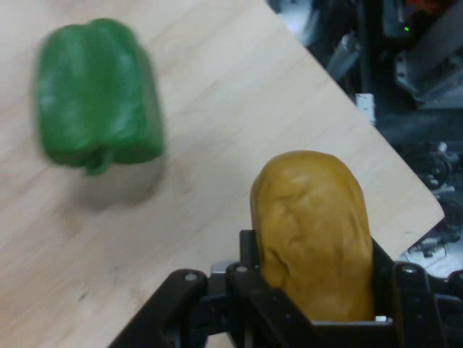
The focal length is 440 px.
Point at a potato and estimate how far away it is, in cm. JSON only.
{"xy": [312, 232], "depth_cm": 15.2}
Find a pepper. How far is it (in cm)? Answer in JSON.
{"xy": [98, 95], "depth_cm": 22.8}
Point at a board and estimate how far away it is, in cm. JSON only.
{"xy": [216, 144], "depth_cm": 28.9}
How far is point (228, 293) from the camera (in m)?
0.14
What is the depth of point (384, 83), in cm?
64.1
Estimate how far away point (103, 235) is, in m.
0.28
